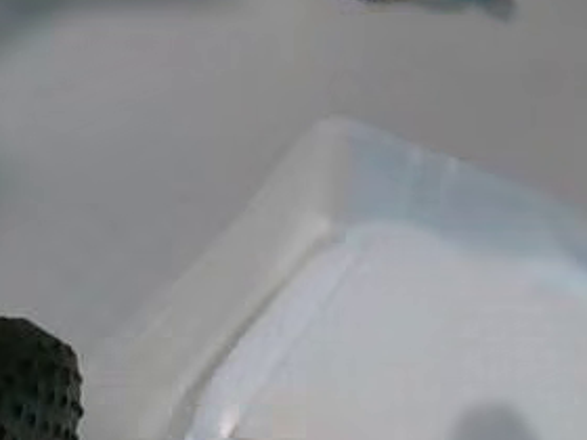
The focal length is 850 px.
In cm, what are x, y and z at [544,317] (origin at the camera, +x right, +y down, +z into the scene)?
(6.2, 2.4, 20.7)

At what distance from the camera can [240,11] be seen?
31.0 cm

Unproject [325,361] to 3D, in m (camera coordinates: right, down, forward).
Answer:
(0.008, 0.033, 0.193)

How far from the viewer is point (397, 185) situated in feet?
0.789

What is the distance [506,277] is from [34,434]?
6.11 inches

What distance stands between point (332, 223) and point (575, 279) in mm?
65

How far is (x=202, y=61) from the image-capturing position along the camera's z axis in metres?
0.282

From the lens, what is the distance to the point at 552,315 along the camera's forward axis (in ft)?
0.682

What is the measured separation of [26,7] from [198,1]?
60 mm

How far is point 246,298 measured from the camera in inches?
8.11

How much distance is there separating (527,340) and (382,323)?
0.116ft

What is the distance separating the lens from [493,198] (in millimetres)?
238

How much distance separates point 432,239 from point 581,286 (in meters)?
0.040

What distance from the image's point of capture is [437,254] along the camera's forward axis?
0.727 ft

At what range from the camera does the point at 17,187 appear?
231 mm

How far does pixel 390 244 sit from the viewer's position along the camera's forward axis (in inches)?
8.79

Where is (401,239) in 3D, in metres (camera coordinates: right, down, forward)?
(0.029, 0.006, 0.225)

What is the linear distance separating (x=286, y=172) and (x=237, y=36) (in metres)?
0.076
